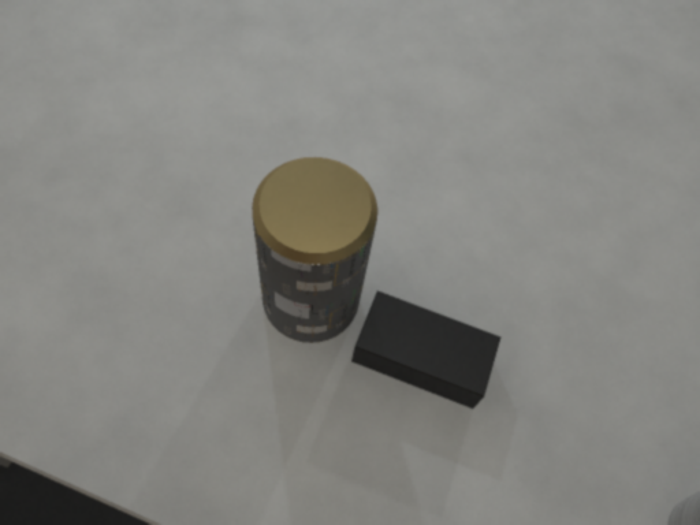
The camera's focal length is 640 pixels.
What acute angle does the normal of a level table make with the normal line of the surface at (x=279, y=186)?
Roughly 0°.
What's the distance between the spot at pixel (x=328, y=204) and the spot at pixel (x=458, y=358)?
Roughly 5.3 inches.
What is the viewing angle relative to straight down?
Roughly 28°.
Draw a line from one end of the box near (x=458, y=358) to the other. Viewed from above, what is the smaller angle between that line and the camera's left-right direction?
Roughly 21°.
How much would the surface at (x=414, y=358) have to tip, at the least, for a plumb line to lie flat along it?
Roughly 90°.
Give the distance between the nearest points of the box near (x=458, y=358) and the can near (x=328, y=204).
Roughly 0.3 inches.
